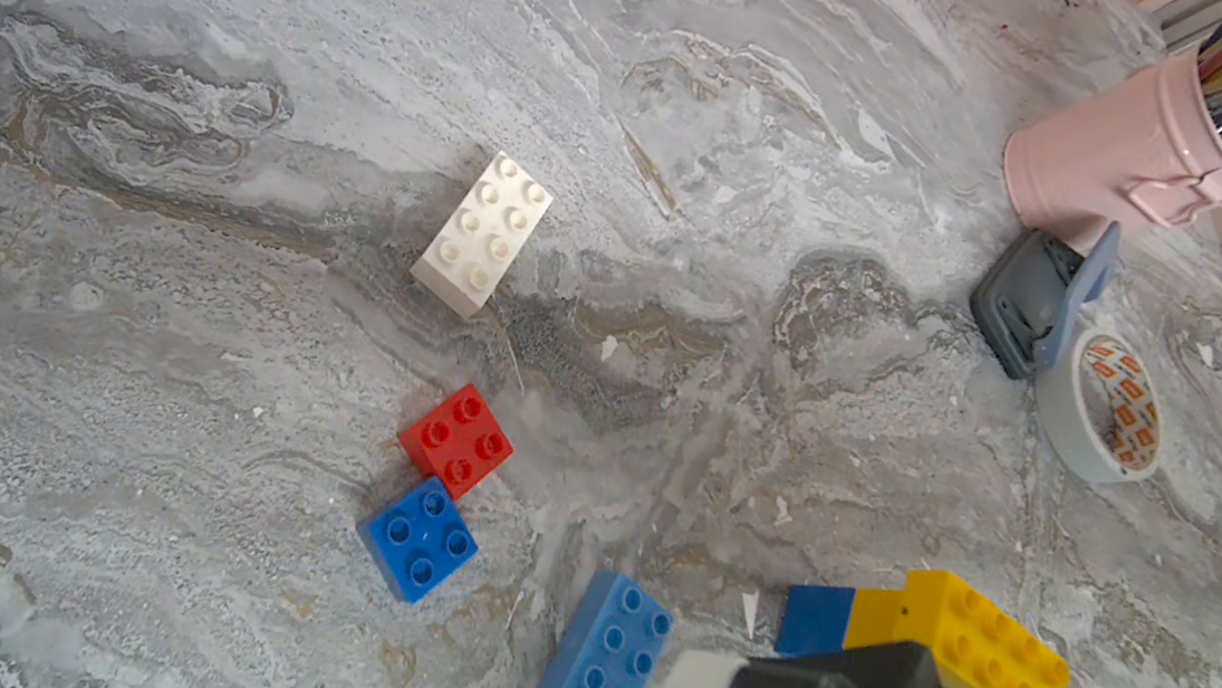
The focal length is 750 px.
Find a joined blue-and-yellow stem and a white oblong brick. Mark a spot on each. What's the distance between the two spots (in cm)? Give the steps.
Joined blue-and-yellow stem: at (873, 619), depth ≈ 30.1 cm
White oblong brick: at (482, 235), depth ≈ 31.5 cm
Difference across the image ≈ 21.4 cm
Depth difference = 31.5 − 30.1 = 1.4 cm
Total distance = √(difference across the image² + depth difference²) = √(21.4² + 1.4²) = 21.4 cm
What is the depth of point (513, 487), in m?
0.314
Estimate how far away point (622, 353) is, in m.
0.352
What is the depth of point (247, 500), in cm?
27.0
